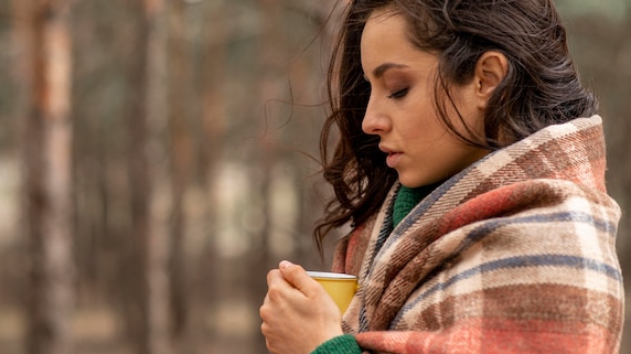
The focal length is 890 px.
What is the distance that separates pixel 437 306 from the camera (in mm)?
1523

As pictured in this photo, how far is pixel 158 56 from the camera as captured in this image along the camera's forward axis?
376 inches

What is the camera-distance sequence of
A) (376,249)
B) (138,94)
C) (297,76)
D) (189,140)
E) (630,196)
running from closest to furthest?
(376,249)
(138,94)
(630,196)
(297,76)
(189,140)

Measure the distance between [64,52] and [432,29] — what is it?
664cm

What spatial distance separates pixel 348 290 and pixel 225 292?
2276 centimetres

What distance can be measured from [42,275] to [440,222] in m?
6.33

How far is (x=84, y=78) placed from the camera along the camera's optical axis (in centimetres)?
1893

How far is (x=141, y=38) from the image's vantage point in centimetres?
941

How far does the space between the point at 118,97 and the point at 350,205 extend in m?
19.3

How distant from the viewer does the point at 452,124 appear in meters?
1.63

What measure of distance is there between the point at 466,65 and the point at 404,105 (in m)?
0.13

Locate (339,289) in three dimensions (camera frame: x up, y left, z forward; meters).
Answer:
(-0.21, -0.05, 1.69)

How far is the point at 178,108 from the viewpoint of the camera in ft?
56.9

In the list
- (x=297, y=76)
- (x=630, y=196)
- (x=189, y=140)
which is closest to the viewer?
(x=630, y=196)

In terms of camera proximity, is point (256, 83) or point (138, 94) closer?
point (138, 94)

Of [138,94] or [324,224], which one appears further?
[138,94]

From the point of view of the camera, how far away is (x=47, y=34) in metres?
7.48

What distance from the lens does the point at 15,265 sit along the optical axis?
72.9 feet

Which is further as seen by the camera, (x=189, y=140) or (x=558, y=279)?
(x=189, y=140)

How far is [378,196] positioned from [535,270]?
1.98 feet

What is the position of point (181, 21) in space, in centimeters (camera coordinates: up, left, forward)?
(281, 242, 1597)

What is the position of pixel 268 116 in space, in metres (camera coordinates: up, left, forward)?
(0.16, 0.12, 2.30)

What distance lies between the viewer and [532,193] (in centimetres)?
151
